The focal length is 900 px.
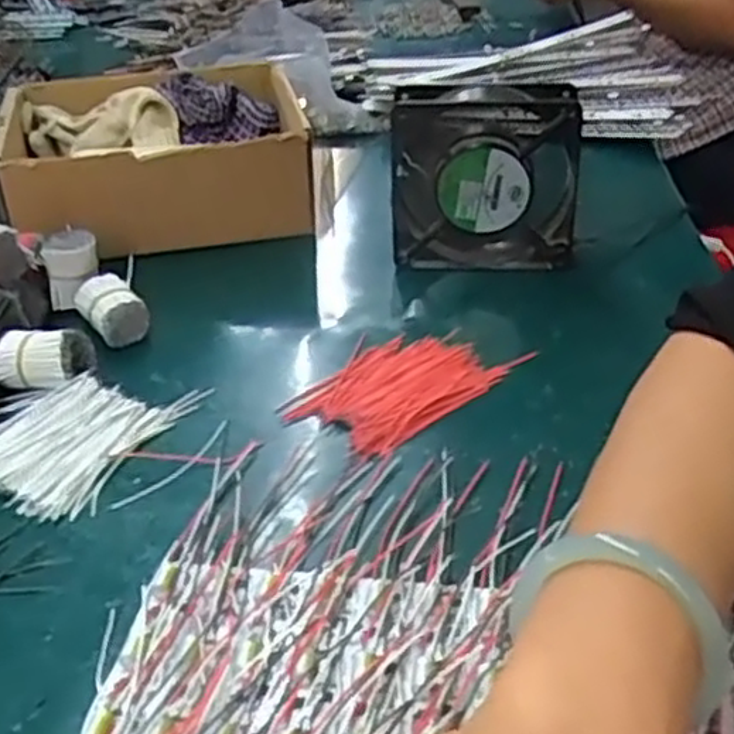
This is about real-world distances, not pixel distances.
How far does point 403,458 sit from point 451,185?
206 mm

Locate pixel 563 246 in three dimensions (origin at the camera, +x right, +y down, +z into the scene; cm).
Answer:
(13.2, -8.1, 59.9)

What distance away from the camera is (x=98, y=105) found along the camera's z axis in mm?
706

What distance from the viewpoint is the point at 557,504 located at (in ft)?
1.38

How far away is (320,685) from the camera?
34.0 centimetres

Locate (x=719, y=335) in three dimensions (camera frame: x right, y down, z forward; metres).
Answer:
(0.143, -0.013, 0.368)

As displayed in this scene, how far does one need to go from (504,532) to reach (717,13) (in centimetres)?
96.6

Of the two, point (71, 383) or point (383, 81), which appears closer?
point (71, 383)

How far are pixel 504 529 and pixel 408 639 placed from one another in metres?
0.07

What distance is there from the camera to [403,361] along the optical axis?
516 mm

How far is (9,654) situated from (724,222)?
1.16m

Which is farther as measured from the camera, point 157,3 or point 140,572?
point 157,3

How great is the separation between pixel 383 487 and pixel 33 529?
0.535 ft

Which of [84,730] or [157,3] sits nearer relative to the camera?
[84,730]

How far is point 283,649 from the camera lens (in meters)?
0.35

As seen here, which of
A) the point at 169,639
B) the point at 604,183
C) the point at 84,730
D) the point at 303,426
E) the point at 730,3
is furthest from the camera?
the point at 730,3

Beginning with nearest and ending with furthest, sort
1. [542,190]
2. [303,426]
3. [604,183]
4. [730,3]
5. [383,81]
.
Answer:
1. [303,426]
2. [542,190]
3. [604,183]
4. [383,81]
5. [730,3]

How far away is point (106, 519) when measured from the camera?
1.385 feet

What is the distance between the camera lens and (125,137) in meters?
0.70

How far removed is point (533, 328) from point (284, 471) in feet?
0.66

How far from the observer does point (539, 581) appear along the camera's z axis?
1.014 ft

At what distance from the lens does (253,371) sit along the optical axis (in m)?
0.53

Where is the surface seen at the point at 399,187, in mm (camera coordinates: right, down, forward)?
(21, -118, 581)
